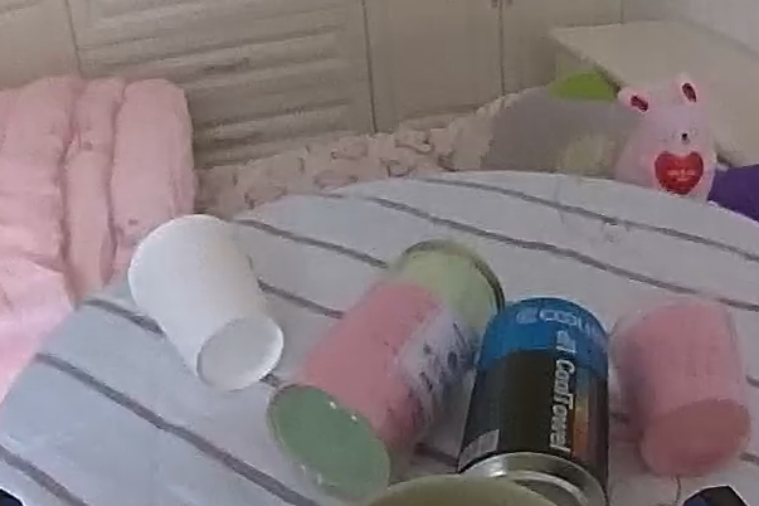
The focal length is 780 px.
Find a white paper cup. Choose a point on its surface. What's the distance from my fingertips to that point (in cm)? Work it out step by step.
Where the fingertips would meet: pixel (347, 473), depth ≈ 13.1 cm
White paper cup: pixel (193, 280), depth ≈ 41.5 cm
Forward = object depth − fingertip depth = 41.5 − 13.1 = 28.4 cm
Right of the fingertips ≈ -8.4 cm
Down from the fingertips ≈ -3.0 cm
Straight-line distance = √(forward² + right² + down²) = √(28.4² + (-8.4)² + (-3.0)²) = 29.8 cm
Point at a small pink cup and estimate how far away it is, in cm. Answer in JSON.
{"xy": [676, 354], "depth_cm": 33.1}
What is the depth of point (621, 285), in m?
0.47
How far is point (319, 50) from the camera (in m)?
2.06
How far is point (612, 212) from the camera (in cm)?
54.5
